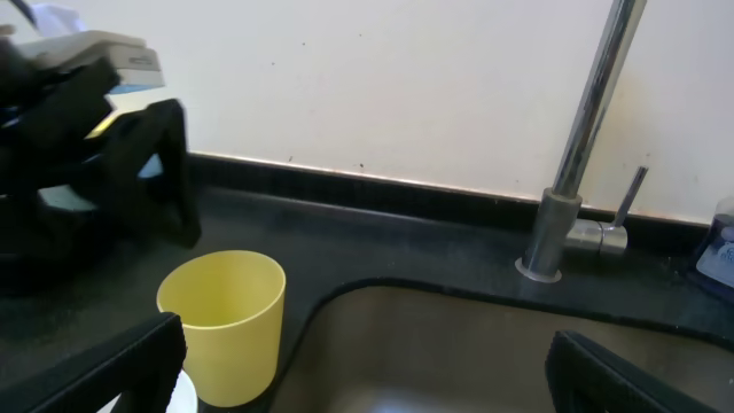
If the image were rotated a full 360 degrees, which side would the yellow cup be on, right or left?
Left

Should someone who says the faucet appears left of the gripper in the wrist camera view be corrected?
Yes

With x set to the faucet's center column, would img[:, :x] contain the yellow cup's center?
Yes

